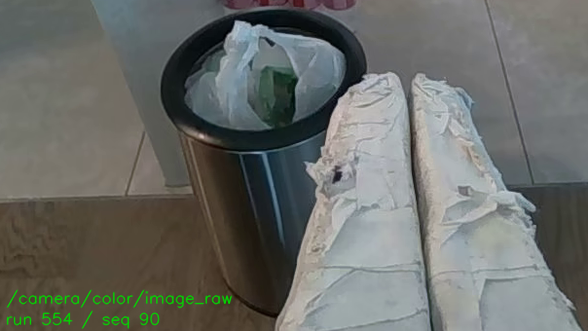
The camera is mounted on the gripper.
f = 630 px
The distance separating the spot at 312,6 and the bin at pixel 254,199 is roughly 61.5 centimeters.
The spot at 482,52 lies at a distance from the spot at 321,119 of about 64.2 centimeters.
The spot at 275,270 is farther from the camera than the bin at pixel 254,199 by 11.0 centimeters.
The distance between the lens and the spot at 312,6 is 115.0 centimeters.
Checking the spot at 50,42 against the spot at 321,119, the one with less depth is the spot at 321,119.
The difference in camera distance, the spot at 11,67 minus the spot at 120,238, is 28.7 centimeters.
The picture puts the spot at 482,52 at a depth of 112.9 centimeters.
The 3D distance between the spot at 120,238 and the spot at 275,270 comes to 30.5 centimeters.
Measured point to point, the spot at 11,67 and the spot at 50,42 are 8.9 centimeters apart.
